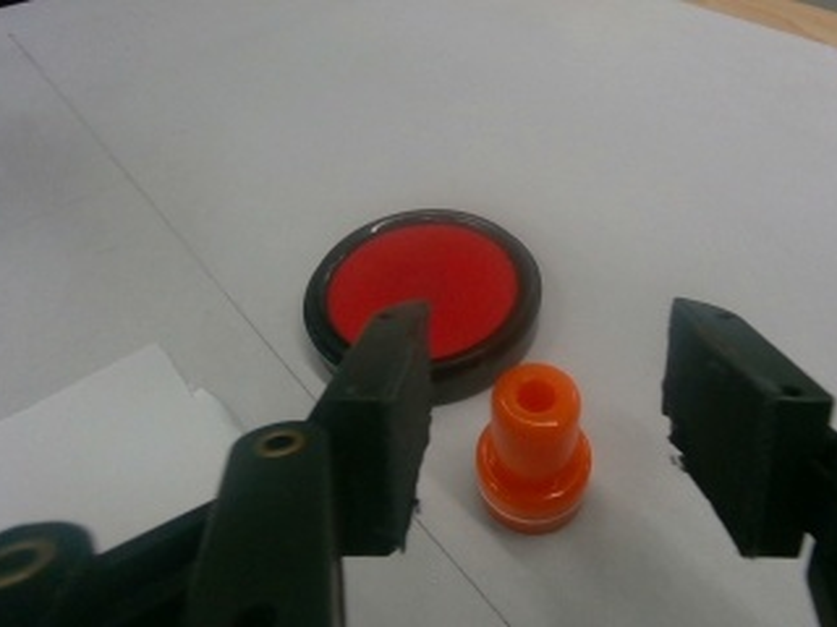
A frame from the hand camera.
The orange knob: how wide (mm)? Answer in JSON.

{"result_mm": 25}

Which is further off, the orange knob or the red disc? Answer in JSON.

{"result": "red disc"}

